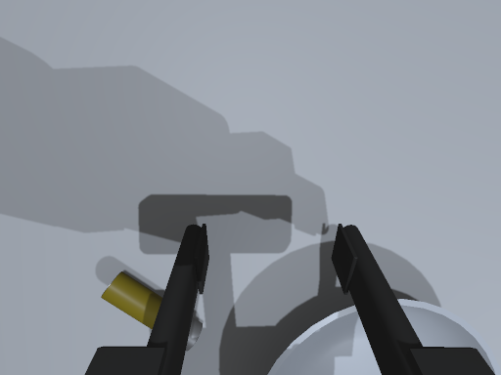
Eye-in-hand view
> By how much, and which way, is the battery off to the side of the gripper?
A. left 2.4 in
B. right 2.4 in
A.
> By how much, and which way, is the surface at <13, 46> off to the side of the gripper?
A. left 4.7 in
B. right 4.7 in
A.
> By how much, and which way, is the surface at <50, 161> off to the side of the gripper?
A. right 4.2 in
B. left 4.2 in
B.
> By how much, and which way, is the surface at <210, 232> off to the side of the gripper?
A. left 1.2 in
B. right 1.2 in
A.
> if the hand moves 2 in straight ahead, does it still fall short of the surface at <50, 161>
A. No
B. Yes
A.
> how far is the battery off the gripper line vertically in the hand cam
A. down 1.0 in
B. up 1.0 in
A.
